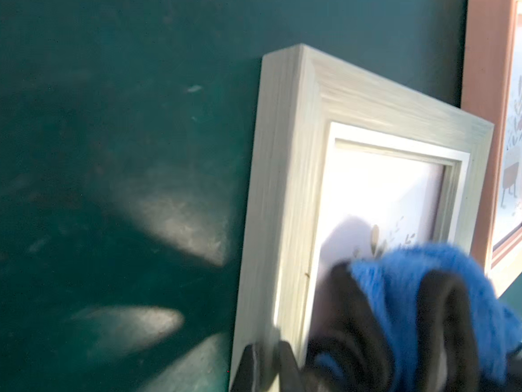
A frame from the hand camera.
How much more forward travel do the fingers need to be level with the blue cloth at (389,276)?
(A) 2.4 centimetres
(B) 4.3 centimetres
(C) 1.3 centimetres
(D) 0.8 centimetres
(A) 2.4 centimetres
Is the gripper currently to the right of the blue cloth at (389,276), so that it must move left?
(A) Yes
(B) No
(B) No
